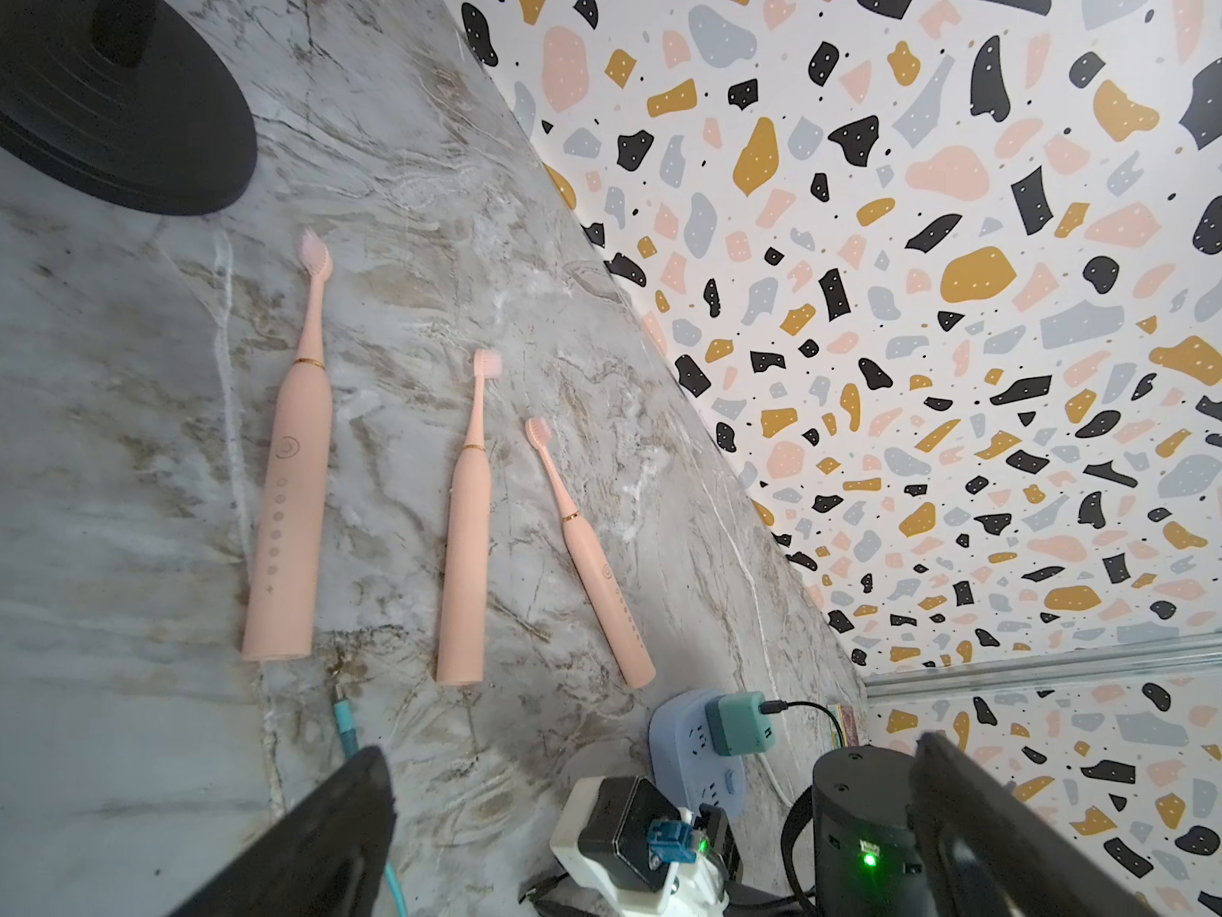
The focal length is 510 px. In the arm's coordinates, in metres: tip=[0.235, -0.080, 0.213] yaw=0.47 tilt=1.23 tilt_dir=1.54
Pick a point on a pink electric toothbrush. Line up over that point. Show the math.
Pink electric toothbrush: pixel (466, 562)
Going straight down, the gripper lands at: (225, 776)
Offset right in the image: about 0.080 m
Offset up in the image: about 0.102 m
Image right, in the arm's axes = (cos(yaw), sin(yaw)) = (cos(0.47), sin(0.47)) = (0.892, 0.453)
Image up, in the arm's axes = (-sin(yaw), cos(yaw)) = (-0.453, 0.892)
Move = offset right * image right + offset up * image up = 0.080 * (0.892, 0.453) + 0.102 * (-0.453, 0.892) = (0.025, 0.127) m
New position = tip + move = (0.235, -0.080) + (0.025, 0.127) = (0.260, 0.047) m
Length of the move = sqrt(0.025^2 + 0.127^2) = 0.129 m
Lined up to begin with (within 0.02 m)? 0.129 >= 0.02, so no
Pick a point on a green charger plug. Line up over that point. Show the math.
Green charger plug: pixel (741, 730)
Going straight down, the gripper lands at: (225, 776)
Offset right in the image: about 0.323 m
Offset up in the image: about 0.029 m
Image right, in the arm's axes = (cos(yaw), sin(yaw)) = (cos(0.47), sin(0.47)) = (0.892, 0.453)
Image up, in the arm's axes = (-sin(yaw), cos(yaw)) = (-0.453, 0.892)
Move = offset right * image right + offset up * image up = 0.323 * (0.892, 0.453) + 0.029 * (-0.453, 0.892) = (0.275, 0.172) m
New position = tip + move = (0.235, -0.080) + (0.275, 0.172) = (0.510, 0.092) m
Length of the move = sqrt(0.275^2 + 0.172^2) = 0.324 m
Lined up to begin with (within 0.02 m)? 0.324 >= 0.02, so no
